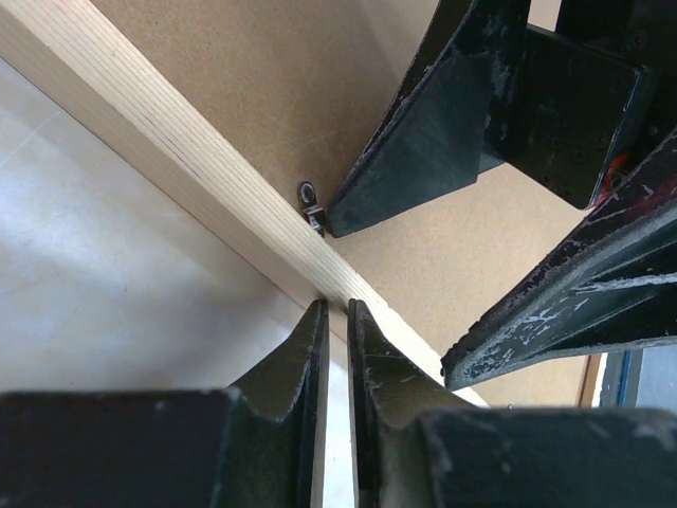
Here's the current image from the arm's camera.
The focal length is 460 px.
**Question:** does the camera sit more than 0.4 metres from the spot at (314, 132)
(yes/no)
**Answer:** no

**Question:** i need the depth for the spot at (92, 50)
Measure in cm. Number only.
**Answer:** 9.6

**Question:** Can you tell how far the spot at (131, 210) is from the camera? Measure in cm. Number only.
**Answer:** 11.8

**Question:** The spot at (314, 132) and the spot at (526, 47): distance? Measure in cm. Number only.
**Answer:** 7.4

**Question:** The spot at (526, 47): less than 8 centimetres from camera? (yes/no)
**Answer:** no

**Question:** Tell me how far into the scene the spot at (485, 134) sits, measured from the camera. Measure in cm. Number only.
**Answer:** 16.1

